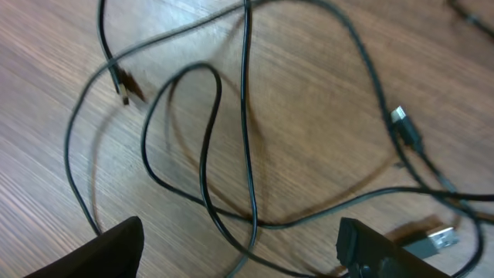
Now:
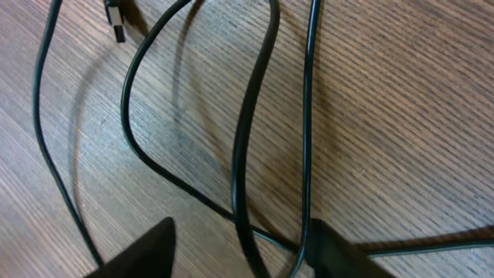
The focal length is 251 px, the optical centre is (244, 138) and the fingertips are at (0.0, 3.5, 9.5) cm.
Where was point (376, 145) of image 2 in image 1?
[288, 155]
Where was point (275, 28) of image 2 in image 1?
[221, 91]
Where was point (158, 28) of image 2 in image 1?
[156, 100]
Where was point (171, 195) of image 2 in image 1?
[167, 203]
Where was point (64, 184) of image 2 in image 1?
[86, 206]
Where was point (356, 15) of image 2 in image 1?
[267, 81]
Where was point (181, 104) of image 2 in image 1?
[169, 141]
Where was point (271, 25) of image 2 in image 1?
[219, 90]
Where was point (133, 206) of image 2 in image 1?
[140, 215]
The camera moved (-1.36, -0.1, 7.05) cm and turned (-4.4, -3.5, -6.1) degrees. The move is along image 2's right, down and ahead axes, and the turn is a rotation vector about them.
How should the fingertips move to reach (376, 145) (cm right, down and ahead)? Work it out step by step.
Same point in image 1: (288, 155)
Lens distortion: small
Without the rotation = (288, 155) rotated by (4.4, 3.5, 6.1) degrees = (303, 141)
Disparity in x = 303 - 376 = -73 px
Pixels from centre = 303 - 244 = 59 px
Depth = (focal length · move right - pixels from centre · move ahead) / disparity = (251 · (-1.36) - 59 · 7.05) / (-73) = (-341.36 - 415.95) / (-73) = -757.31 / (-73) = 10.4 cm
Right of the camera = (x - centre x) · depth / focal length = (376 - 244) · 10.4 / 251 = 5.5 cm
Down from the camera = (y - centre y) · depth / focal length = (145 - 138) · 10.4 / 251 = 0.3 cm
From the fingertips = (right, down, depth) - fingertips = (5.5, 0.3, 10.4) - (0.0, 3.5, 9.5) = (5.5, -3.2, 0.9) cm
Between the fingers? no
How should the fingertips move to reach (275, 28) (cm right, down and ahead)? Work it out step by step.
Same point in image 1: (221, 91)
Lens distortion: small
Without the rotation = (221, 91) rotated by (4.4, 3.5, 6.1) degrees = (242, 70)
Disparity in y = 70 - 28 = 42 px
Pixels from centre = 70 - 138 = -68 px
Depth = (focal length · move down - pixels from centre · move ahead) / disparity = (251 · (-0.1) - (-68) · 7.05) / 42 = (-25.1 - (-479.4)) / 42 = 454.3 / 42 = 10.8 cm
Right of the camera = (x - centre x) · depth / focal length = (275 - 244) · 10.8 / 251 = 1.3 cm
Down from the camera = (y - centre y) · depth / focal length = (28 - 138) · 10.8 / 251 = -4.7 cm
From the fingertips = (right, down, depth) - fingertips = (1.3, -4.7, 10.8) - (0.0, 3.5, 9.5) = (1.3, -8.2, 1.3) cm
Between the fingers? no
